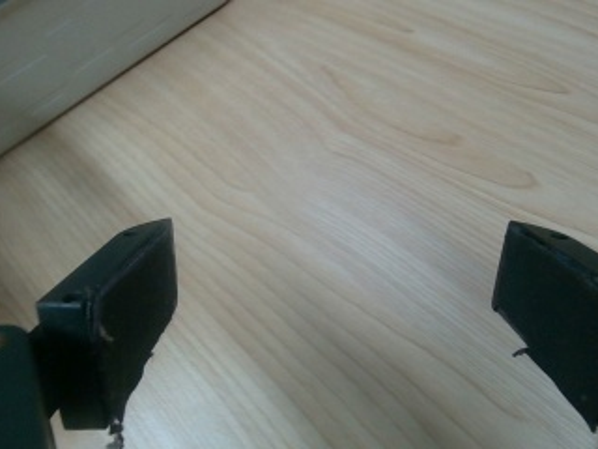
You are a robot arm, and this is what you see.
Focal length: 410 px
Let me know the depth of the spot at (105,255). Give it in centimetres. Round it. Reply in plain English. Looking through the camera, the spot at (105,255) is about 8 centimetres away.
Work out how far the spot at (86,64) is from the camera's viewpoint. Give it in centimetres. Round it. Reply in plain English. The spot at (86,64) is at a depth of 26 centimetres.
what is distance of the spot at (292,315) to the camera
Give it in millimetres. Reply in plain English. From the viewpoint of this photo, the spot at (292,315) is 179 millimetres away.
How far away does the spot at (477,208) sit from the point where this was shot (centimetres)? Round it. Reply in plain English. The z-distance from the camera to the spot at (477,208) is 19 centimetres.
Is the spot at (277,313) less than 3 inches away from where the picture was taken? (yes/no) no
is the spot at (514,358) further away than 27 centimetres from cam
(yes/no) no
